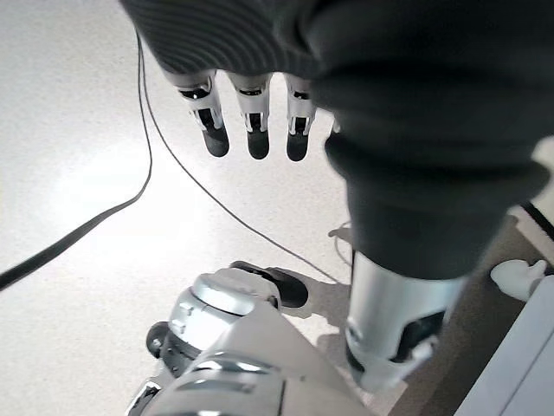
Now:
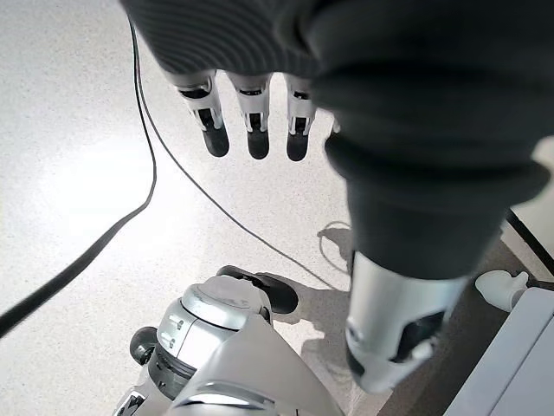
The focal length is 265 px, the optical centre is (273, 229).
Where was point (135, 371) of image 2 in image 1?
[151, 365]
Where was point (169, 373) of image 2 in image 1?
[181, 359]
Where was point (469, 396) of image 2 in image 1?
[486, 387]
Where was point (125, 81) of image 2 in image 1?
[134, 84]
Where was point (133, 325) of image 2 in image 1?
[149, 320]
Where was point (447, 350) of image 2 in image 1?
[463, 343]
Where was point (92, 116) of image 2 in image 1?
[103, 120]
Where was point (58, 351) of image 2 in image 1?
[77, 347]
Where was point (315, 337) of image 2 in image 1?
[328, 331]
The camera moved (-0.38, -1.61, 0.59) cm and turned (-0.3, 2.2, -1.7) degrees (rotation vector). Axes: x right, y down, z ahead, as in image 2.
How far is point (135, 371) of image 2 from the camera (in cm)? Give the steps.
In image 1: (151, 365)
Lens distortion: small
With the camera's turn undone = (151, 365) rotated by (0.3, -2.2, 1.7) degrees = (135, 362)
Parallax in y = 362 - 371 = -9 px, too small to triangulate
Depth by eye ≈ 57.6 cm
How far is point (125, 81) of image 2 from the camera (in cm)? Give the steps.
In image 1: (134, 84)
Lens distortion: small
With the camera's turn undone = (134, 84) rotated by (0.3, -2.2, 1.7) degrees = (125, 75)
Parallax in y = 75 - 81 = -6 px, too small to triangulate
Depth by eye ≈ 60.9 cm
